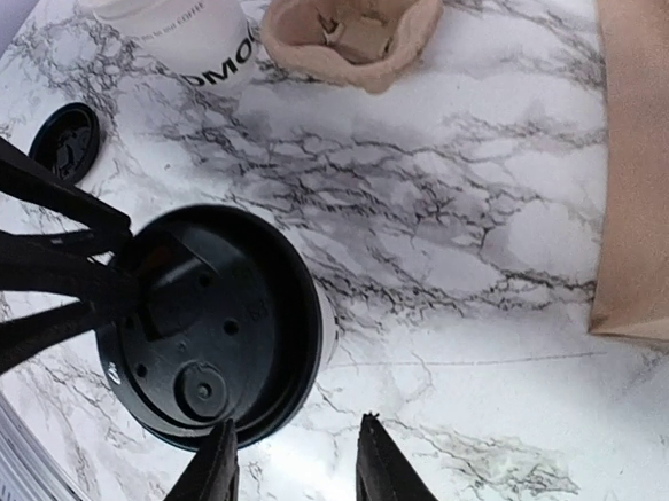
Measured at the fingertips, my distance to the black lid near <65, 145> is 13.7 in.
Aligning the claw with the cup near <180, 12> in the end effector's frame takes 2.5 in left and 4.7 in up.
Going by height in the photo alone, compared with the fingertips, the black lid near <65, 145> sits higher.
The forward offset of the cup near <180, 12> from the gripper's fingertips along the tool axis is 6.8 in.
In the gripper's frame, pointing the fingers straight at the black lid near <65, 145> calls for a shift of 8.5 in left and 0.9 in up.
